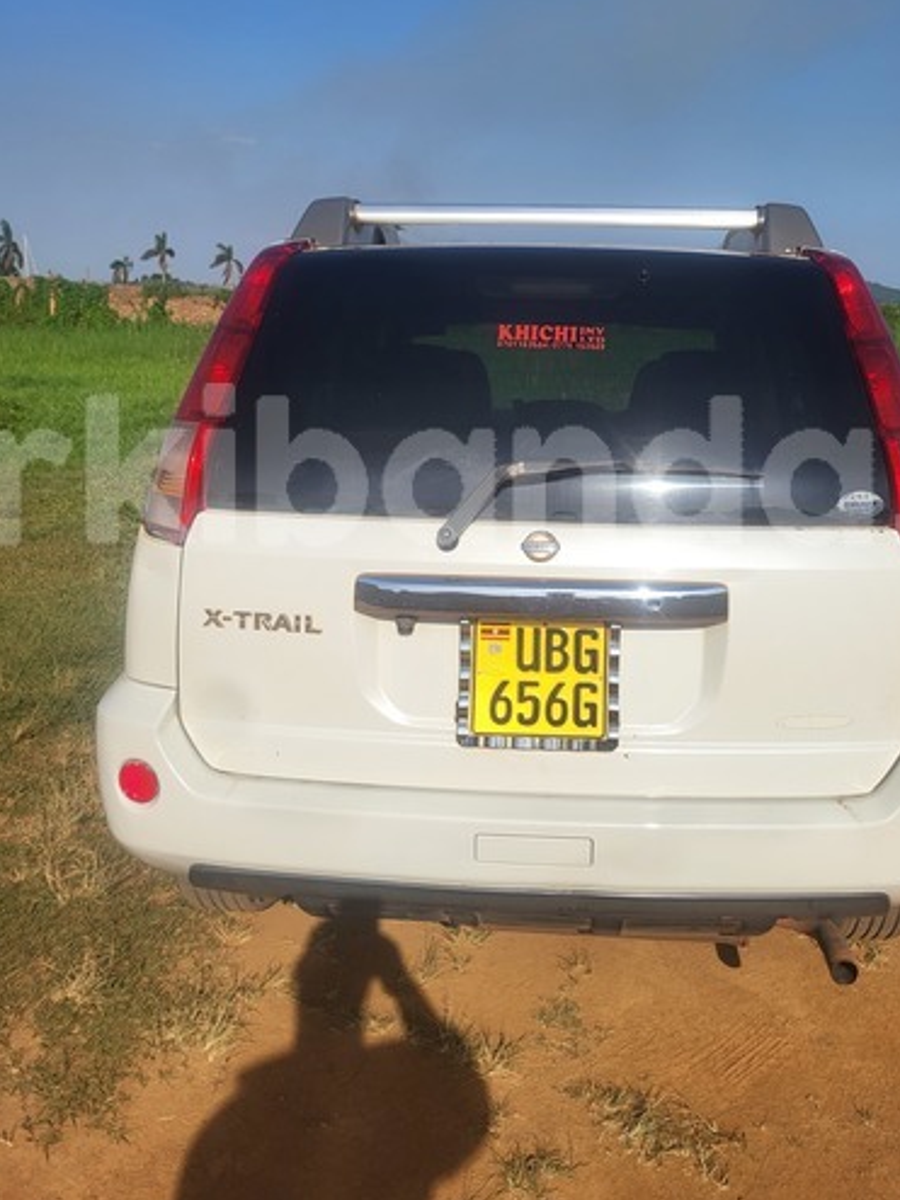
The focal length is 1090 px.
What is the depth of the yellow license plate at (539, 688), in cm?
192.0
